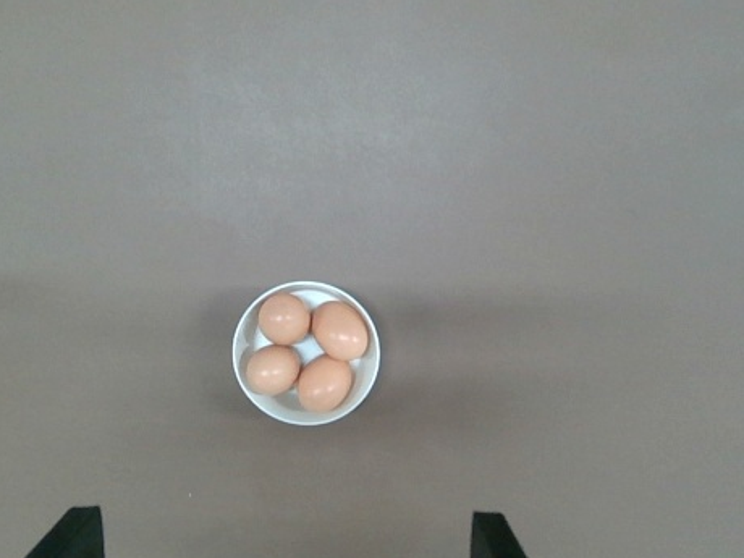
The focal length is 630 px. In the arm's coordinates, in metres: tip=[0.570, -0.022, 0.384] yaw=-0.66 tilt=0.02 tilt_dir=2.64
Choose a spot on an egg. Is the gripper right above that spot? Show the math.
Egg: at (338, 327)
Going straight down, the gripper lands at: (324, 319)
Offset right in the picture ≈ 0.012 m
Offset up in the picture ≈ -0.006 m
Picture right, in the arm's axes = (cos(yaw), sin(yaw)) = (cos(-0.66), sin(-0.66)) = (0.790, -0.613)
Picture up, in the arm's axes = (-sin(yaw), cos(yaw)) = (0.613, 0.790)
Move = offset right × picture right + offset up × picture up = 0.012 × (0.790, -0.613) + (-0.006) × (0.613, 0.790) = (0.006, -0.012) m
Goal = tip + move = (0.570, -0.022) + (0.006, -0.012) = (0.576, -0.034) m
Distance to move = √(0.006² + (-0.012)²) = 0.013 m
Lined up (within 0.02 m)? 0.013 < 0.02, so yes
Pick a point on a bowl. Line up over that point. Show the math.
Bowl: at (285, 408)
Going straight down, the gripper lands at: (324, 319)
Offset right in the picture ≈ -0.034 m
Offset up in the picture ≈ -0.076 m
Picture right, in the arm's axes = (cos(yaw), sin(yaw)) = (cos(-0.66), sin(-0.66)) = (0.790, -0.613)
Picture up, in the arm's axes = (-sin(yaw), cos(yaw)) = (0.613, 0.790)
Move = offset right × picture right + offset up × picture up = -0.034 × (0.790, -0.613) + (-0.076) × (0.613, 0.790) = (-0.073, -0.039) m
Goal = tip + move = (0.570, -0.022) + (-0.073, -0.039) = (0.497, -0.061) m
Distance to move = √((-0.073)² + (-0.039)²) = 0.083 m
Already lined up (within 0.02 m)? 0.083 ≥ 0.02, so no
